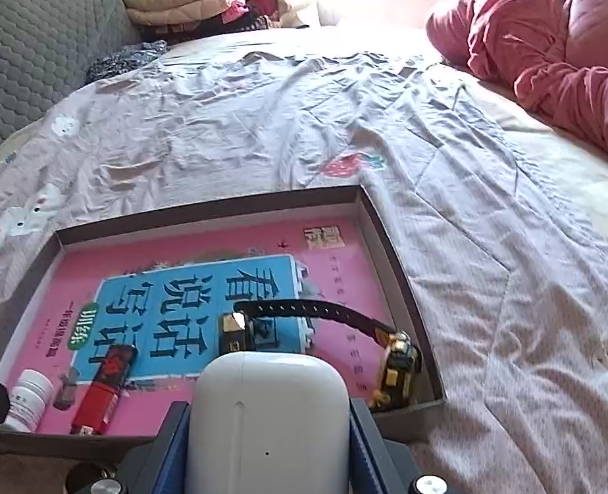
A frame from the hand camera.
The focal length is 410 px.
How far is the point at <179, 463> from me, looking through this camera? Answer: 3.4 in
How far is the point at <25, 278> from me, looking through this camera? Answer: 11.6 in
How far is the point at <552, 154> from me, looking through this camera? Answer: 20.6 in
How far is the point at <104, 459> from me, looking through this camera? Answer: 7.3 in
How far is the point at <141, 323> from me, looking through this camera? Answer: 10.9 in
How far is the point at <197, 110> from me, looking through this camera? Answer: 26.4 in
